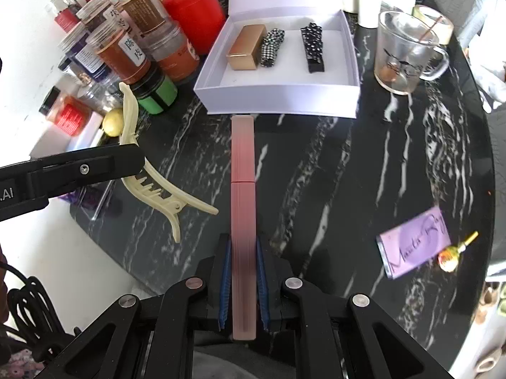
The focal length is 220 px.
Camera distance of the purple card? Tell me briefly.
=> Estimated at 177 millimeters.
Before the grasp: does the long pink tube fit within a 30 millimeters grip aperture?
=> yes
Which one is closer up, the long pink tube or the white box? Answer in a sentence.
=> It looks like the long pink tube is nearer.
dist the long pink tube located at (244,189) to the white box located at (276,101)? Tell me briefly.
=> Best guess: 198 millimeters.
